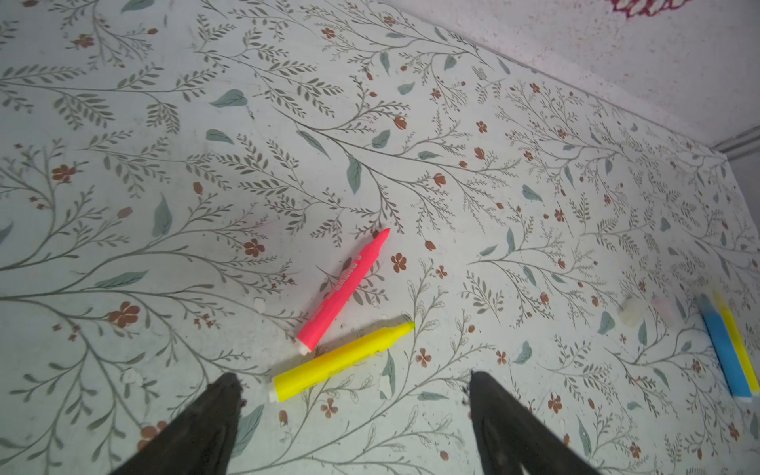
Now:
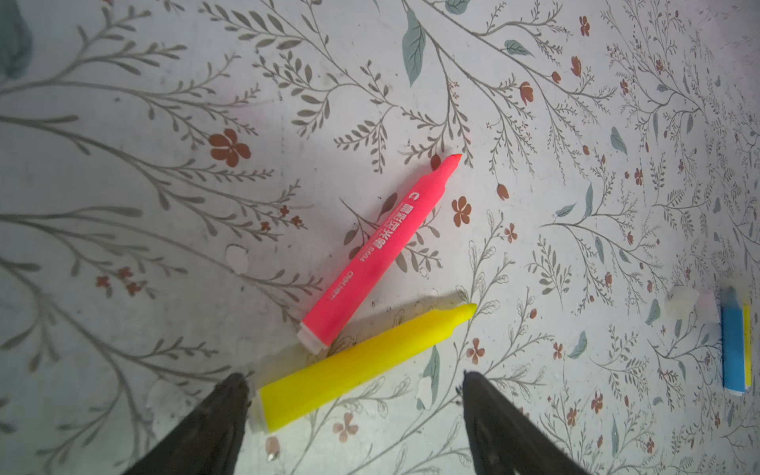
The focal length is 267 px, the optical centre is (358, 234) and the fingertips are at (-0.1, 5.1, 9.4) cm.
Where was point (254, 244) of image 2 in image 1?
[268, 296]
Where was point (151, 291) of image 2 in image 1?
[217, 325]
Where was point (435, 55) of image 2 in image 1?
[369, 174]
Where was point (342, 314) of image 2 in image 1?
[318, 330]
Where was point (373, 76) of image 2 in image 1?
[330, 195]
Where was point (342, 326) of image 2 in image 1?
[319, 338]
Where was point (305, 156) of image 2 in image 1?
[294, 245]
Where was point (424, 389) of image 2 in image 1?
[384, 384]
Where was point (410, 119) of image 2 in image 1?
[356, 213]
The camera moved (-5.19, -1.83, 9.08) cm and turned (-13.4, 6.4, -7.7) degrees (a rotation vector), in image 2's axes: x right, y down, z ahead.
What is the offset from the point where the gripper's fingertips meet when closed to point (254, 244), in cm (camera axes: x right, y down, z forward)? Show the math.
In image 1: (268, 296)
Lens distortion: small, but non-square pixels can throw off triangulation
Depth ~ 11.2 cm
Right of the camera = (x - centre x) * depth / focal length = (254 - 358) * 11.2 / 267 = -4.4 cm
Down from the camera = (y - centre y) * depth / focal length = (244 - 234) * 11.2 / 267 = 0.4 cm
Offset = (right, down, depth) - fingertips = (-4.4, 0.4, 11.2) - (-0.1, 5.1, 9.4) = (-4.3, -4.7, 1.8) cm
Would the fingertips close on that exact spot? no
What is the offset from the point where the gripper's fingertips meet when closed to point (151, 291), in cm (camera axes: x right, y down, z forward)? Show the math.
In image 1: (217, 325)
Lens distortion: small, but non-square pixels can throw off triangulation
Depth ~ 9.7 cm
Right of the camera ~ -7.5 cm
Down from the camera ~ 1.9 cm
Offset = (right, down, depth) - fingertips = (-7.5, 1.9, 9.7) - (-0.1, 5.1, 9.4) = (-7.4, -3.2, 0.3) cm
Would the fingertips close on that exact spot? no
